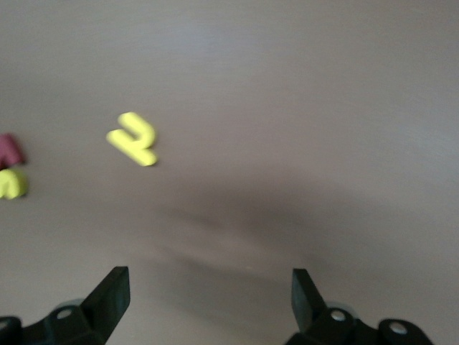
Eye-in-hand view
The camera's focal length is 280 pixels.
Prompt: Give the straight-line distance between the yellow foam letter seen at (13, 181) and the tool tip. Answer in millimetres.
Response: Measured at the fingertips, my distance to the yellow foam letter seen at (13, 181) is 153 mm.

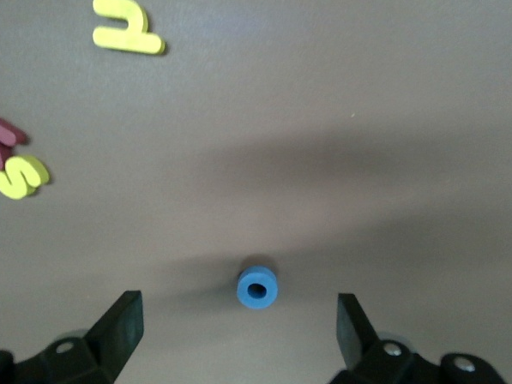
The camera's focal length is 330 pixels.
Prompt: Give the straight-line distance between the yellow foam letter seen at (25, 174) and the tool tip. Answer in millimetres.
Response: Measured at the fingertips, my distance to the yellow foam letter seen at (25, 174) is 136 mm.

